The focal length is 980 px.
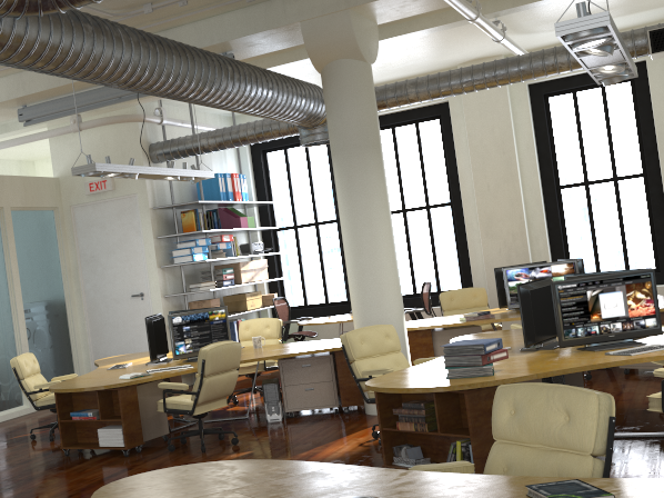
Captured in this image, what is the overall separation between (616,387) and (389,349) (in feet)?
9.55

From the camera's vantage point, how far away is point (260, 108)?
35.3 feet

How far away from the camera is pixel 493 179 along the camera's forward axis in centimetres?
1673

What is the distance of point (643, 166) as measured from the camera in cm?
1666

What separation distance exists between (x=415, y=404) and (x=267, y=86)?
14.4 feet

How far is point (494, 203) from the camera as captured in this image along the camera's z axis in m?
16.7

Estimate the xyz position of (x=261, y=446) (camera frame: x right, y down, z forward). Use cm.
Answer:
(-65, 187, 948)

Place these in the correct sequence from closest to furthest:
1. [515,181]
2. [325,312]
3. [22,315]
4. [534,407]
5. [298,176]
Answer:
[534,407] < [22,315] < [515,181] < [325,312] < [298,176]

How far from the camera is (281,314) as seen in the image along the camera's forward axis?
16104 millimetres

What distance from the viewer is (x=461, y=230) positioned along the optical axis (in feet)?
56.9

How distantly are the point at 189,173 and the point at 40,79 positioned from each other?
2.14 m

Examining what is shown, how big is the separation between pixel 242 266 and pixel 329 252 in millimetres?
7667

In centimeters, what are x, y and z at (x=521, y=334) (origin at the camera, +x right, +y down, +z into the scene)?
(172, 81, 1018)

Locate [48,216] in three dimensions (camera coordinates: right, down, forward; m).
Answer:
(-4.31, -0.54, 14.90)

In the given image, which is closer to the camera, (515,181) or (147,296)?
(147,296)

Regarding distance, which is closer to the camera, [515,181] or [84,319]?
[84,319]

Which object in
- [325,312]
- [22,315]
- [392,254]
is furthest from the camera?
[325,312]

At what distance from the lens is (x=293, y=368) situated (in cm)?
1104

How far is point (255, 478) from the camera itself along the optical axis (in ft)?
15.0

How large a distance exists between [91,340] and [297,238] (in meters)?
4.67

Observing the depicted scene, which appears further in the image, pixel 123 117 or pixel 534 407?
pixel 123 117

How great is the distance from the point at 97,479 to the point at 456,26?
24.4ft

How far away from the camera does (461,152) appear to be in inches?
673
